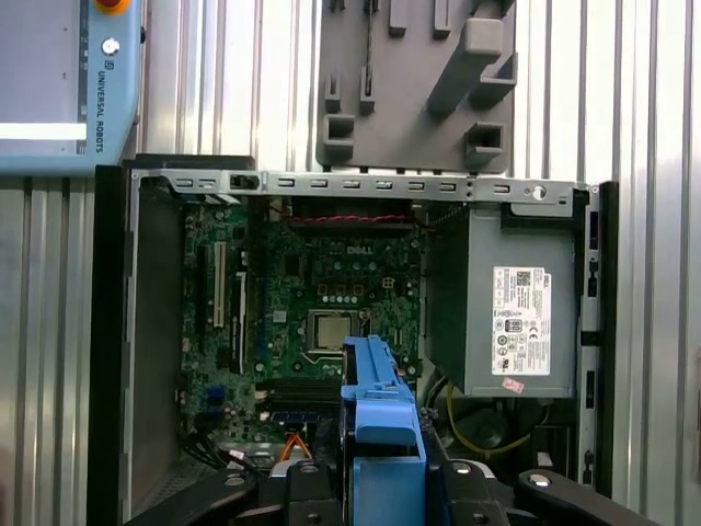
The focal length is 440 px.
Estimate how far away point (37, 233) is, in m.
0.458
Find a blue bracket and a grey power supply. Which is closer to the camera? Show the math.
Blue bracket: at (378, 411), depth ≈ 13.9 cm
Grey power supply: at (515, 308), depth ≈ 31.1 cm
Comparison: 13.9 < 31.1
Answer: blue bracket
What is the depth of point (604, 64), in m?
0.475
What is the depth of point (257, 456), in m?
0.427
